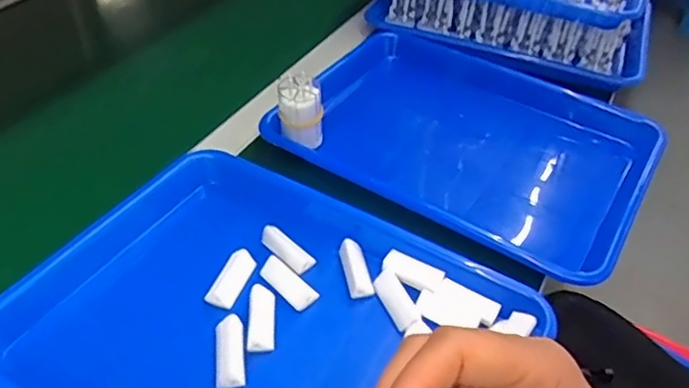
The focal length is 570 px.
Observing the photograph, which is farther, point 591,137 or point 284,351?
point 591,137

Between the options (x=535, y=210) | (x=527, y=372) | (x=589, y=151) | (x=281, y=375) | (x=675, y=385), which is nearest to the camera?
(x=527, y=372)

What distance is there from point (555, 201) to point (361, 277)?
0.208m

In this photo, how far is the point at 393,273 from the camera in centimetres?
42.9

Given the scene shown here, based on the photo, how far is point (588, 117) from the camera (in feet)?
1.956

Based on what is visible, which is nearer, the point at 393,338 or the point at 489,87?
the point at 393,338

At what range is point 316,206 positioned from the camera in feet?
1.563

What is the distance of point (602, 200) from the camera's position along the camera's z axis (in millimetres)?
535

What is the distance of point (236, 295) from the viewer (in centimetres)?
41.4

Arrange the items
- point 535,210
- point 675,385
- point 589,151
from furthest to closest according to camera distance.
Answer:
point 675,385, point 589,151, point 535,210

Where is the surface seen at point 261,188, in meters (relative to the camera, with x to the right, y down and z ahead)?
(-0.071, -0.004, 0.493)

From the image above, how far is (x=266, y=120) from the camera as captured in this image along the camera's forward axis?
21.39 inches

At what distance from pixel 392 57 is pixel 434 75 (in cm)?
5.5

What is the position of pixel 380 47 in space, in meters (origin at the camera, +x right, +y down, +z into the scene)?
(0.043, -0.175, 0.685)

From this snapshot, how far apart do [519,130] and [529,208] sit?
15.3 cm

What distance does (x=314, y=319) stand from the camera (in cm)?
41.3

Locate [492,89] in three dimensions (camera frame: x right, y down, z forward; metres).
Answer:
(0.165, -0.117, 0.637)

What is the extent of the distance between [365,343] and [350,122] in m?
0.411

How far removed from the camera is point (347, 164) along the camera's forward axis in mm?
785

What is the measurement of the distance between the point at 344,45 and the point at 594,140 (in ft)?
1.110

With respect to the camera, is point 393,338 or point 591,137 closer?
point 393,338

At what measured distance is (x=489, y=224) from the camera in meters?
0.507

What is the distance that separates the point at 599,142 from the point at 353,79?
0.988ft
